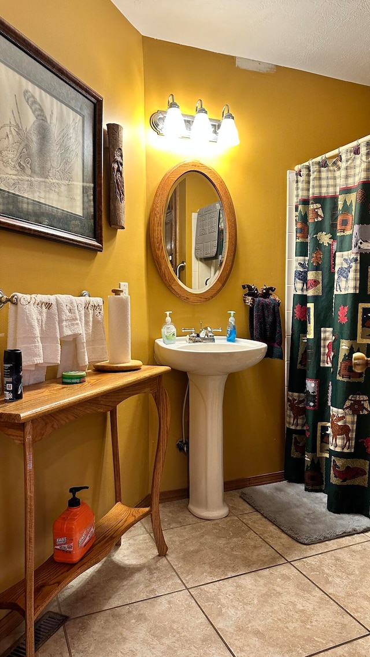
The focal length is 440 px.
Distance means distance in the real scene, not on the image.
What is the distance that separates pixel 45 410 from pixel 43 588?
591 mm

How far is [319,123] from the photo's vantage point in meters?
2.62

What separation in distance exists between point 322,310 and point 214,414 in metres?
0.80

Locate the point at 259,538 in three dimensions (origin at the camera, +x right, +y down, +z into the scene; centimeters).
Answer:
(33, 95, 199)

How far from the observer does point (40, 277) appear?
154 centimetres

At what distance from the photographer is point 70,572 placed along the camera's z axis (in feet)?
4.51

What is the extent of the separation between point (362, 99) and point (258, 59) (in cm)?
76

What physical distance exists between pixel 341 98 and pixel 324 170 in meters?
0.70

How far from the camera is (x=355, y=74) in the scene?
261cm

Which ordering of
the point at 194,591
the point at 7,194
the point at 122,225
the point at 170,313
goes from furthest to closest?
the point at 170,313
the point at 122,225
the point at 194,591
the point at 7,194

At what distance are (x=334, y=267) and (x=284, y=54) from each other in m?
1.20

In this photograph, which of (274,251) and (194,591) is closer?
(194,591)

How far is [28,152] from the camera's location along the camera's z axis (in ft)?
4.72

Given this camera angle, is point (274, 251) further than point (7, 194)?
Yes

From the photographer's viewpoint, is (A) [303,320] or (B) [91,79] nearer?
(B) [91,79]

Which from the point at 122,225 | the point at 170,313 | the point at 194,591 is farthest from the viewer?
the point at 170,313

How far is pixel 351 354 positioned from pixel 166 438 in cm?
98

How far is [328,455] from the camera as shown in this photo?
2318 millimetres

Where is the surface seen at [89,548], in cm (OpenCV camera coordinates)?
(-34, 77, 154)

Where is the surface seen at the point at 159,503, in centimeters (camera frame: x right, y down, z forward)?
(-13, 93, 235)

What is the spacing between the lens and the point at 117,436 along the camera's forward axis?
6.33 ft

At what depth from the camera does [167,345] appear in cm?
214

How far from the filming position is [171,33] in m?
2.20
